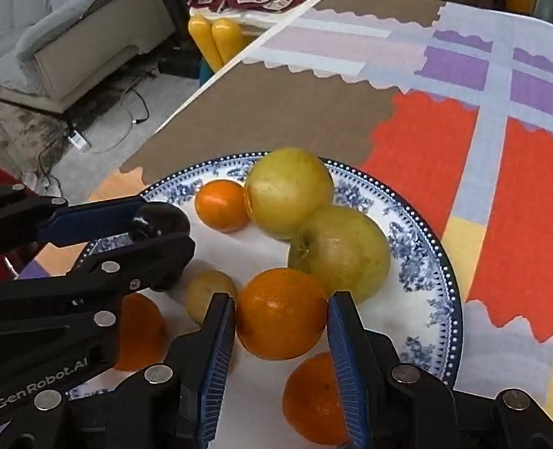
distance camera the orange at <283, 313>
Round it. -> 12 cm
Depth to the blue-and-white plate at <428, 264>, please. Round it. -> 18 cm
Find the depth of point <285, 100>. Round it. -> 31 cm
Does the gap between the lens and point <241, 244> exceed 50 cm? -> No
